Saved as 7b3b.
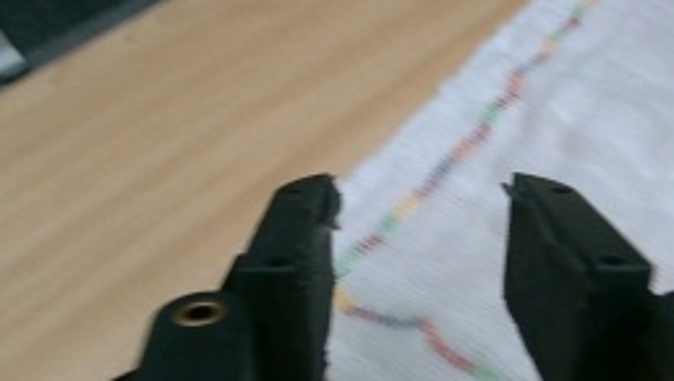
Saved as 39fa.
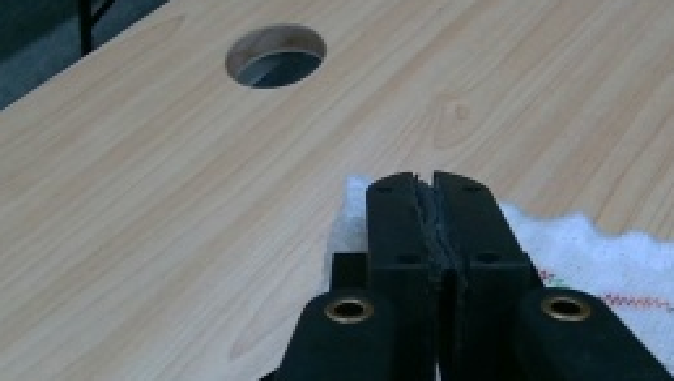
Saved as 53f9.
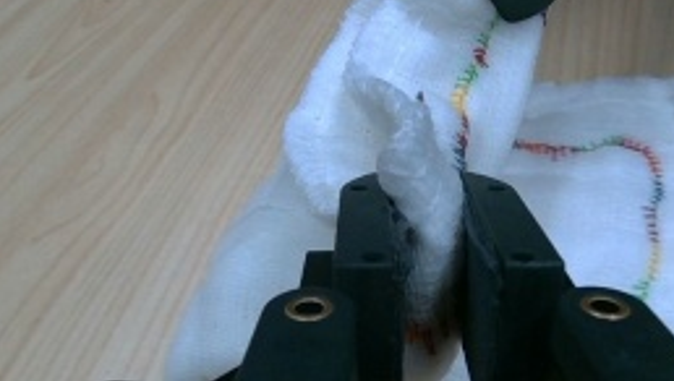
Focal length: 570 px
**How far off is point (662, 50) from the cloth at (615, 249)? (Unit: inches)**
~4.2 inches

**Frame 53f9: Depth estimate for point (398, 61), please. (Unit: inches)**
About 4.7 inches.

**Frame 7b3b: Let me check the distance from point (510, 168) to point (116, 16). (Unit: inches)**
61.8 inches or so.

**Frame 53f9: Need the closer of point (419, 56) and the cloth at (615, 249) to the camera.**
Point (419, 56) sits closer.

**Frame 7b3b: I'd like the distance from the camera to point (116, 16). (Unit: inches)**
Estimated at 62.2 inches.

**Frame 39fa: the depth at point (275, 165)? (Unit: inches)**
Maybe 9.5 inches.

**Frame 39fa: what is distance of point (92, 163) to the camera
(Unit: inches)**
Depth: 10.1 inches.

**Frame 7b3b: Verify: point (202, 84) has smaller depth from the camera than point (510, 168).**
no

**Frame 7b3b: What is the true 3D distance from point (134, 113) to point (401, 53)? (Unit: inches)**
Looks like 5.0 inches.

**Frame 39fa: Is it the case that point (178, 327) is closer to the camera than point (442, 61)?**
yes

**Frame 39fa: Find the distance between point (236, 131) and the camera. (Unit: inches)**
10.1 inches or so.

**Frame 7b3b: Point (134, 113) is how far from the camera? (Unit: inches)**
That's 10.7 inches.

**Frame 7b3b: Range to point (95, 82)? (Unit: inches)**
It's roughly 11.4 inches from the lens.

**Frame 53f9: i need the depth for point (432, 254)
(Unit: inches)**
I'd estimate 3.7 inches.

